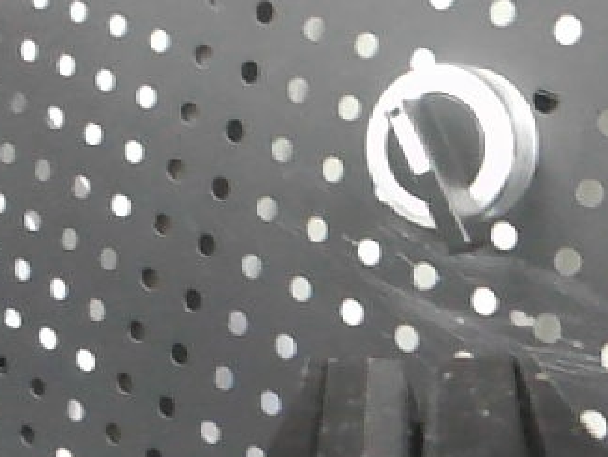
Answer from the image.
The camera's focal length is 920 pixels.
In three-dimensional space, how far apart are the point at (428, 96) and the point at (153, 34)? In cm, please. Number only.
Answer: 9.7
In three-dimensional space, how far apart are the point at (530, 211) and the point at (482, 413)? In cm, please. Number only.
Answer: 12.5
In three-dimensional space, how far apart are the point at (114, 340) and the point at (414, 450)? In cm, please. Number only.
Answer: 21.1
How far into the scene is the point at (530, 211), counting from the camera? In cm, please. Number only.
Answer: 21.8
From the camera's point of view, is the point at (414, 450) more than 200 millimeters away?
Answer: nope
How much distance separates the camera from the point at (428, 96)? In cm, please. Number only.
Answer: 21.8
